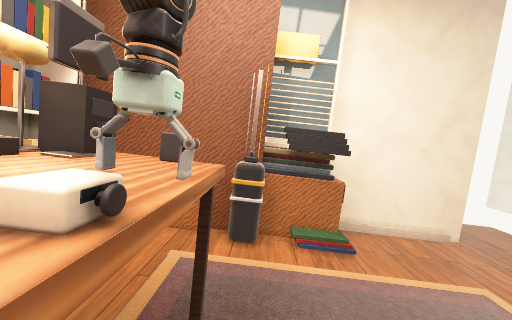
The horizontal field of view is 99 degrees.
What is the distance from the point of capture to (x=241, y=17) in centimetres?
196.5

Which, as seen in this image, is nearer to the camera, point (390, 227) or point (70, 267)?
point (70, 267)

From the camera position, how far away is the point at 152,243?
1729mm

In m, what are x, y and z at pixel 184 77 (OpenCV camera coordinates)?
(-0.658, -0.759, 2.022)

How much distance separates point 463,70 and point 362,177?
61.38 inches

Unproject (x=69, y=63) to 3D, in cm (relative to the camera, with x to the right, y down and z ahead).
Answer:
(-56.6, -29.3, 66.7)

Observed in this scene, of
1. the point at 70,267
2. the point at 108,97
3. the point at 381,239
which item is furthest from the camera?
the point at 381,239

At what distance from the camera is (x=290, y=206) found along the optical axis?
82.76 inches

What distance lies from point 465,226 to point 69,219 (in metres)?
4.529

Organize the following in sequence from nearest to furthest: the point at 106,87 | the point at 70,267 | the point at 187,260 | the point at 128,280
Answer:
the point at 70,267 → the point at 128,280 → the point at 187,260 → the point at 106,87

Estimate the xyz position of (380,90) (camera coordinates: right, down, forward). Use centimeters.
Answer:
(136.7, -76.3, 241.4)

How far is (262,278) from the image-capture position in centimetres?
141.7

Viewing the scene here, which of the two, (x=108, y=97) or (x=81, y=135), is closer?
(x=81, y=135)

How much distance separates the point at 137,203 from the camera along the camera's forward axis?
349 millimetres

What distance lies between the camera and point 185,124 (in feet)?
6.751

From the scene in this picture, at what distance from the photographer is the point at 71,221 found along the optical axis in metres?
0.230

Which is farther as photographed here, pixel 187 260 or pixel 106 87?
pixel 106 87

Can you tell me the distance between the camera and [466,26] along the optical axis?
2.335m

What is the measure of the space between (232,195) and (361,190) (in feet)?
5.073

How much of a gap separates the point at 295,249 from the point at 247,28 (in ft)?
6.560

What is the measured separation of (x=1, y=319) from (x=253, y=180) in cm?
168.9

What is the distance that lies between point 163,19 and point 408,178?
9.540 feet

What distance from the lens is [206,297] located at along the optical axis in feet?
3.873
